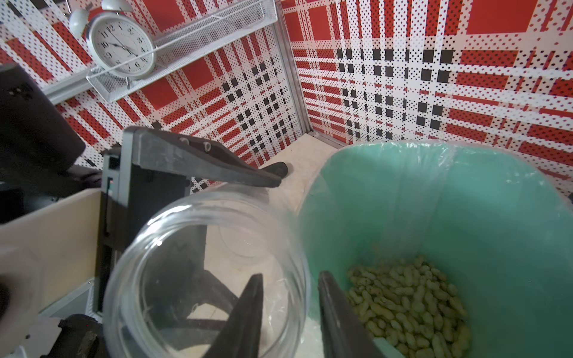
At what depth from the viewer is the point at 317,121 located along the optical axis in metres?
0.797

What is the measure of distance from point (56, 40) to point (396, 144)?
26.20 inches

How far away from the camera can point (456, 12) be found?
0.312 m

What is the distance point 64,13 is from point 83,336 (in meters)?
0.580

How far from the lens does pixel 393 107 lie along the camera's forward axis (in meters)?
0.502

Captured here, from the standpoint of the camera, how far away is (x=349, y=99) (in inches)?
23.60

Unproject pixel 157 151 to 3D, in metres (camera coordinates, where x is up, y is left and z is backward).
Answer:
(0.013, 0.074, -0.113)

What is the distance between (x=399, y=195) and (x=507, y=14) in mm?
272

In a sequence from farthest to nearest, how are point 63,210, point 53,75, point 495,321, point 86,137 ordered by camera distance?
point 86,137, point 53,75, point 495,321, point 63,210

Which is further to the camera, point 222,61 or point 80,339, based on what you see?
point 222,61

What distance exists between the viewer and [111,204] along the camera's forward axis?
0.391ft

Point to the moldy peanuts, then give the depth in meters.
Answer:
[409,309], 0.315 meters

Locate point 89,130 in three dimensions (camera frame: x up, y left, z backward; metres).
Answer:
(0.106, 0.494, -0.496)

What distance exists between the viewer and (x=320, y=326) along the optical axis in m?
0.096

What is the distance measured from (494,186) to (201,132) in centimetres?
67.9

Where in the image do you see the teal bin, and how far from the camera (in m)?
[464,217], 0.250 m

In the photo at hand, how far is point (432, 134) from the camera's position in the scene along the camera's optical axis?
464 millimetres

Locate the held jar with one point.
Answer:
[202,263]

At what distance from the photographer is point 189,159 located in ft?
0.377

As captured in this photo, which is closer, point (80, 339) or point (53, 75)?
point (80, 339)
